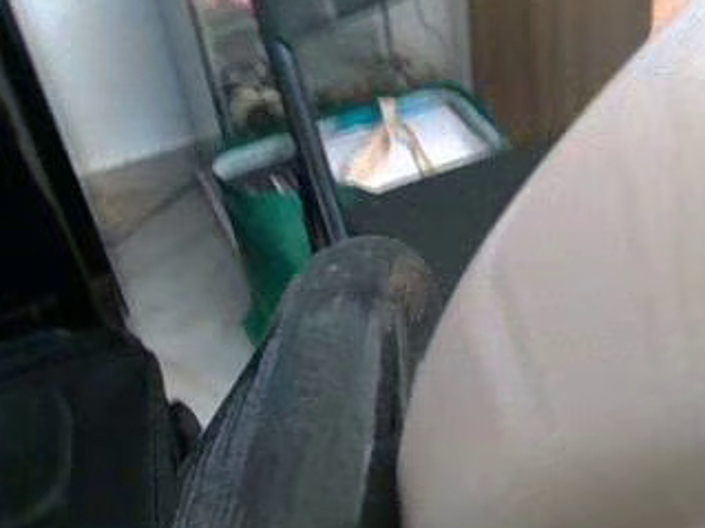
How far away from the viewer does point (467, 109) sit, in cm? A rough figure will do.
~116 cm
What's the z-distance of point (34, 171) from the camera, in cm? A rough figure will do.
~97 cm
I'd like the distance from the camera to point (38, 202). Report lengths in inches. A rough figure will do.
~39 in
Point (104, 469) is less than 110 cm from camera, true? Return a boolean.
True
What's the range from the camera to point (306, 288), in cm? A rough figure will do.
~8 cm
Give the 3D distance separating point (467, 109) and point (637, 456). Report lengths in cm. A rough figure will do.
~112 cm
